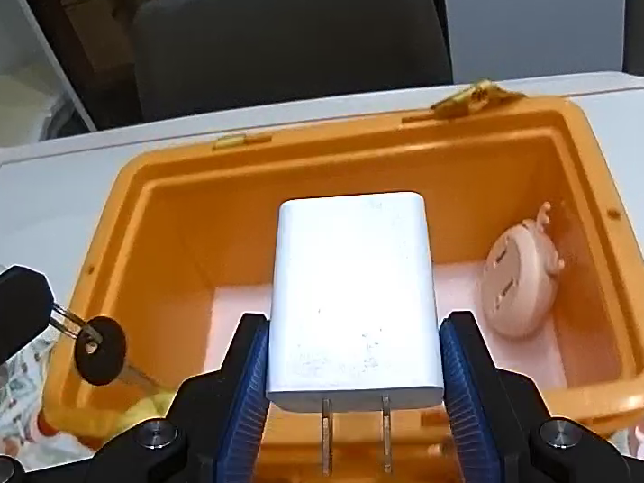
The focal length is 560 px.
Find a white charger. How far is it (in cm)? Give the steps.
Pixel: (355, 310)
Edge pixels: (269, 340), (437, 328)
Size in the image = √((437 - 269)² + (340 - 328)²) = 168 px
True size ≈ 3.4 cm
Distance = focal length × true size / size in the image = 560 × 3.4 / 168 = 11.3 cm
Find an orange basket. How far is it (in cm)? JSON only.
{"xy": [179, 258], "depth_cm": 38.3}
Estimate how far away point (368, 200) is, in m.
0.126
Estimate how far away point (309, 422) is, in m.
0.211
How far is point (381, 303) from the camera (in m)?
0.112
